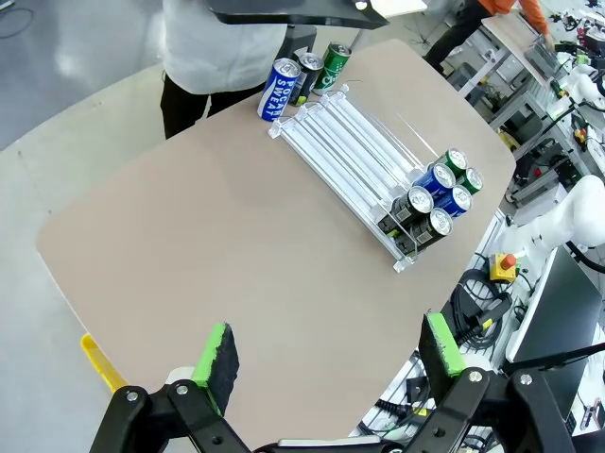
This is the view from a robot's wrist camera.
Question: Which of the surface at (273, 360) and the surface at (416, 32) is at the greater distance from the camera?
Answer: the surface at (416, 32)

Question: Which of the surface at (170, 361) and the surface at (119, 439) is at the greater distance from the camera?
Answer: the surface at (170, 361)

Question: Which of the surface at (527, 174) and the surface at (95, 87) is at the greater distance from the camera?
Answer: the surface at (527, 174)

Question: distance from camera to the surface at (160, 178) (metres)?
Answer: 0.552 m

